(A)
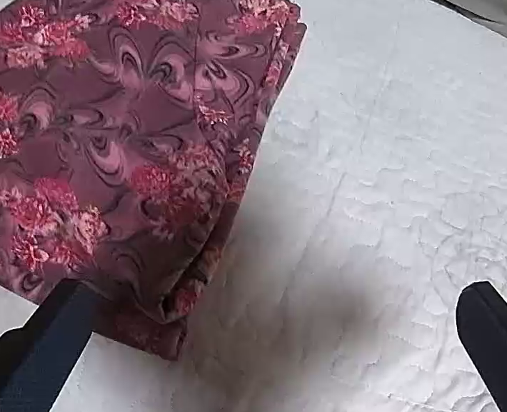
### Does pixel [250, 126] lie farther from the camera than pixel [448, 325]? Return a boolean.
true

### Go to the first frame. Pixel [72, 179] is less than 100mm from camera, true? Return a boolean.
false

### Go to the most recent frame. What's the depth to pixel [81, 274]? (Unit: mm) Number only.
225

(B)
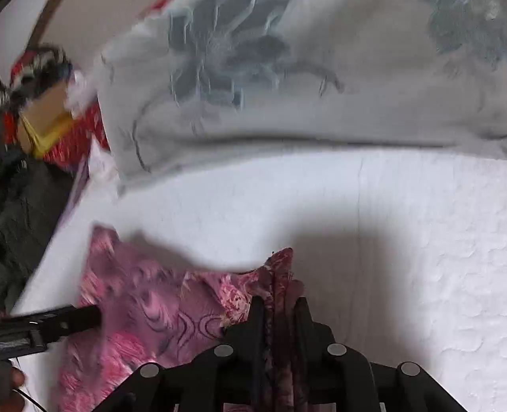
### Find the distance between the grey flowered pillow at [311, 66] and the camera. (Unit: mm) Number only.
189

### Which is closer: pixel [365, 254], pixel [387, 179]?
pixel [365, 254]

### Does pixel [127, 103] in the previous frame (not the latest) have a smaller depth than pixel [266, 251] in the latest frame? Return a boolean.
false

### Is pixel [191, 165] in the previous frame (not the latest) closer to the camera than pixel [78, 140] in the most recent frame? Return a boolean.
true

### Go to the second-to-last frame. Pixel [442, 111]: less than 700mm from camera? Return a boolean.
true

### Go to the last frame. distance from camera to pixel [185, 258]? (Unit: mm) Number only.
214

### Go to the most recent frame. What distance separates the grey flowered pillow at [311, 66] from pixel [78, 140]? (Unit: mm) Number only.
785

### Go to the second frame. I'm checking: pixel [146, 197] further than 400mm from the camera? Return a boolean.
false

